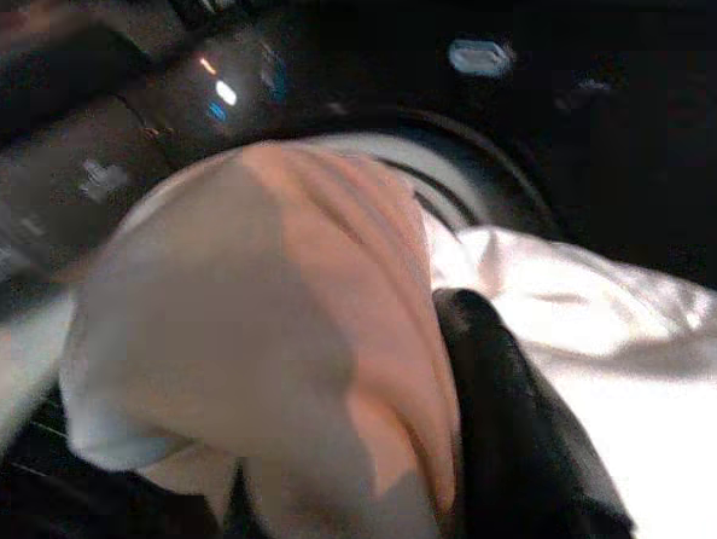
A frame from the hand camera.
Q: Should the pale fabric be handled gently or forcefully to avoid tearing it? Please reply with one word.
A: Gently
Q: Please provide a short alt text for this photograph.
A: Pale fabric is bunched in front of a dark surface with a rounded rim.
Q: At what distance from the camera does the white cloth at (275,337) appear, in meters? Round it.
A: 0.06
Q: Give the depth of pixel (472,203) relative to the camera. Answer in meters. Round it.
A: 0.40
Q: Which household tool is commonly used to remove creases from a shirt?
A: A clothes iron
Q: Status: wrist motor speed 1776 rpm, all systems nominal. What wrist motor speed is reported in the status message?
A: 1776 rpm
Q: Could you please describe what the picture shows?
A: The picture shows a blurred close view of pale, partly pinkish fabric beside a dark object and a brightly lit white area, with a dark surface and small lights behind.
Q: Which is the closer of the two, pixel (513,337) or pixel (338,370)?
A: pixel (338,370)
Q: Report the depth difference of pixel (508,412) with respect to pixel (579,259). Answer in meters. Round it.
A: -0.07
